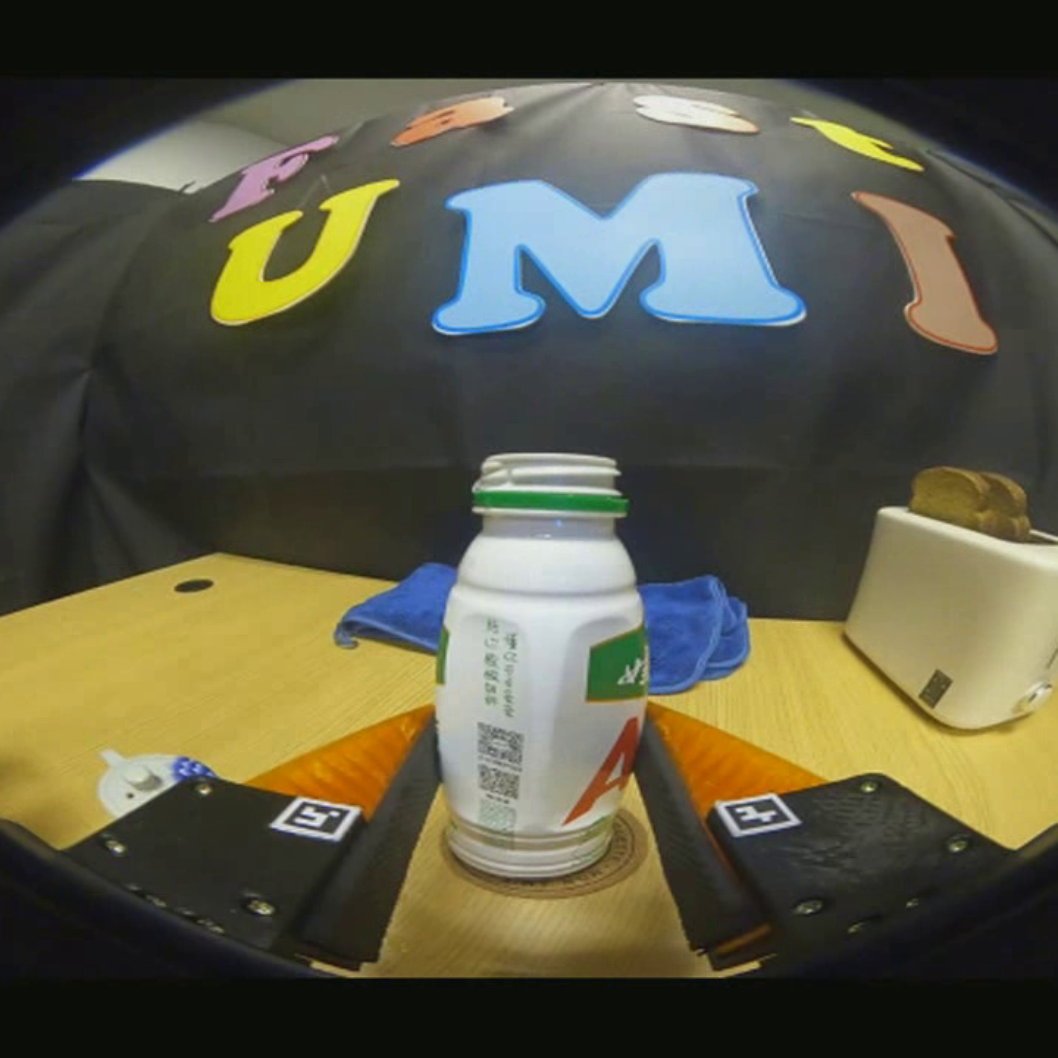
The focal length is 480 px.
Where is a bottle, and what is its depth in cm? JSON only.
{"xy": [540, 700], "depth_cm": 10.7}
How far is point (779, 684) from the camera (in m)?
0.300
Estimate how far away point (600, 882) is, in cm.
14.8
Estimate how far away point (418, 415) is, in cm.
47.6
